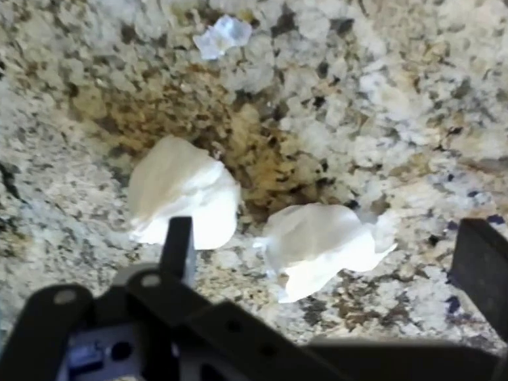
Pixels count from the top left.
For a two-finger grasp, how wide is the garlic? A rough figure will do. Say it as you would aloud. four centimetres
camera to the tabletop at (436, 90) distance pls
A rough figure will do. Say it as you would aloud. twenty-one centimetres
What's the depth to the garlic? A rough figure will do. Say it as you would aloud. twenty-three centimetres
